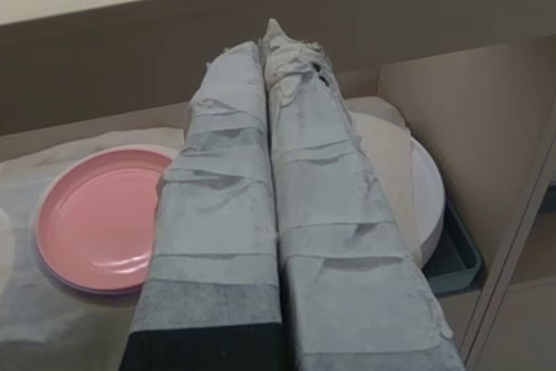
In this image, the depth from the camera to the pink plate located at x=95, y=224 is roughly 79.9 cm.
